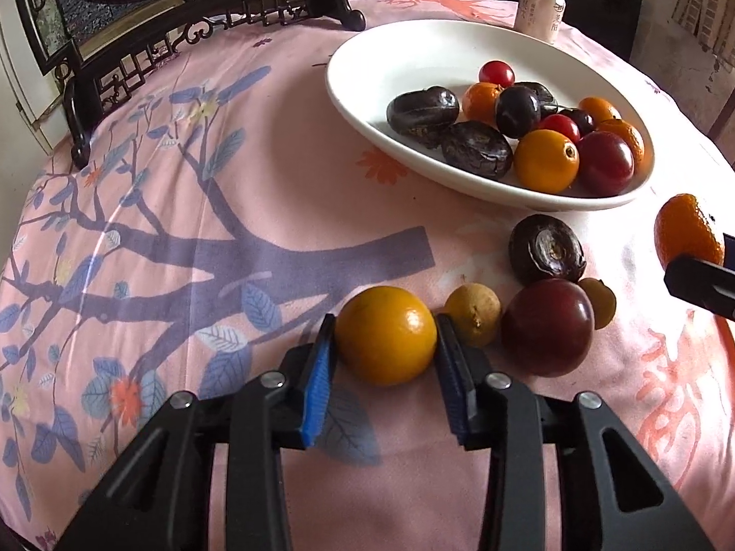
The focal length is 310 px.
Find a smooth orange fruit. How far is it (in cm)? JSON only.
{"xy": [385, 336], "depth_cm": 9.6}
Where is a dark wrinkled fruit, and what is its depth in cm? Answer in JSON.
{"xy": [546, 250], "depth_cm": 13.2}
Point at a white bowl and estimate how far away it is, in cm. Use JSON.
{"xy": [378, 56], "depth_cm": 23.2}
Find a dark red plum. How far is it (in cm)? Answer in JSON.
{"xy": [546, 326], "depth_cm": 9.9}
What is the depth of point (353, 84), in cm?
19.7
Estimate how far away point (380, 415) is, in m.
0.110
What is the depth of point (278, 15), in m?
0.322
